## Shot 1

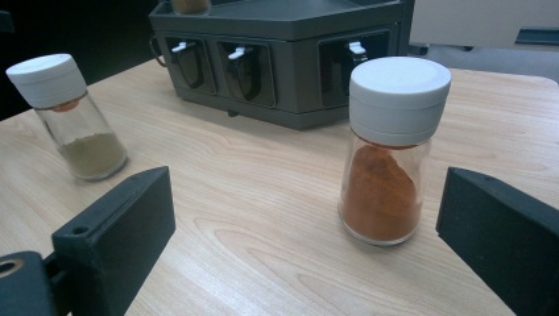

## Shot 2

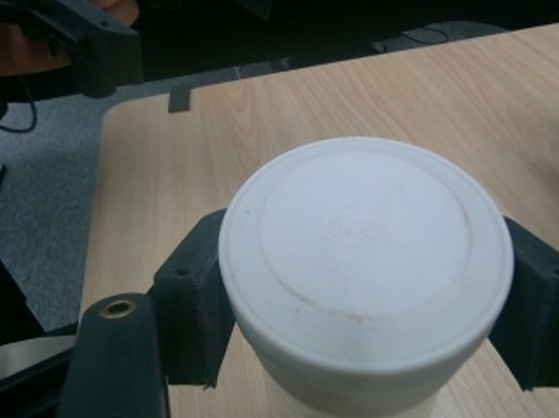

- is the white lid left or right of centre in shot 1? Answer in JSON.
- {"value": "left"}
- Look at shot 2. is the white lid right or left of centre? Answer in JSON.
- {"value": "right"}
